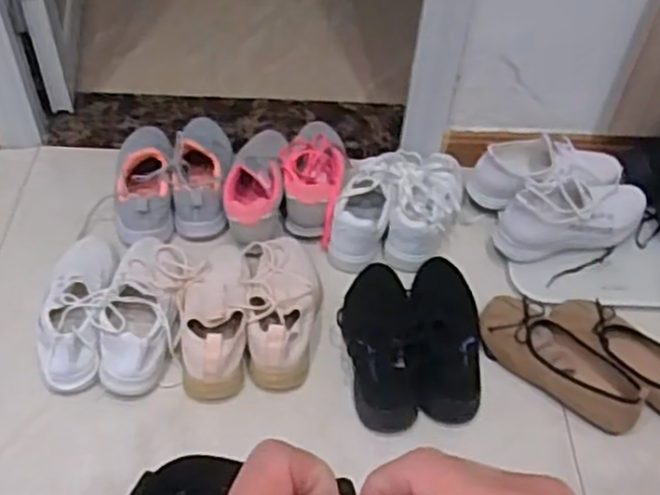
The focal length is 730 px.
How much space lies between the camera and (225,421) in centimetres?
91.5

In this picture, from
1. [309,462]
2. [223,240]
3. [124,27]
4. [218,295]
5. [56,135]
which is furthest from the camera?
[124,27]

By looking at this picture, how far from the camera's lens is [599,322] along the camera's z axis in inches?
39.37

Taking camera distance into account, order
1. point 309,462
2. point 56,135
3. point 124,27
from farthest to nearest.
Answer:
point 124,27, point 56,135, point 309,462

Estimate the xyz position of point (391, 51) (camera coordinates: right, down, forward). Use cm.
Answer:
(12.1, -38.6, 144.4)

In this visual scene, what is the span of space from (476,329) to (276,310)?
27.5cm

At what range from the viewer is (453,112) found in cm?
116.5

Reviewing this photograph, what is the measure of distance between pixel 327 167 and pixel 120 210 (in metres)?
0.320

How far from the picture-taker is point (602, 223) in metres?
1.072

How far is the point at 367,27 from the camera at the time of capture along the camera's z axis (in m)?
1.506

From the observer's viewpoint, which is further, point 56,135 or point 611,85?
point 56,135

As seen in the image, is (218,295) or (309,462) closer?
(309,462)

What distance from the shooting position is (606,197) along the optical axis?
1101 mm

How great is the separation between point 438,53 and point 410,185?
0.199 m

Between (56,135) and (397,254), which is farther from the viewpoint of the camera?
(56,135)

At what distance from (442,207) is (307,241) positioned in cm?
20.9

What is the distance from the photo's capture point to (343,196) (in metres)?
1.105

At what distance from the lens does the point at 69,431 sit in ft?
2.975

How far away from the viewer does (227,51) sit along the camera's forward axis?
1.433 metres

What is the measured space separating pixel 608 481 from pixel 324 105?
0.787 metres

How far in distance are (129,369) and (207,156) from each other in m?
0.354

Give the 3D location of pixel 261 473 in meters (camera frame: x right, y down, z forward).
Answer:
(-0.025, 0.083, 0.270)

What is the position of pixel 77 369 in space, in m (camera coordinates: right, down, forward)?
(-0.315, 0.153, 0.917)
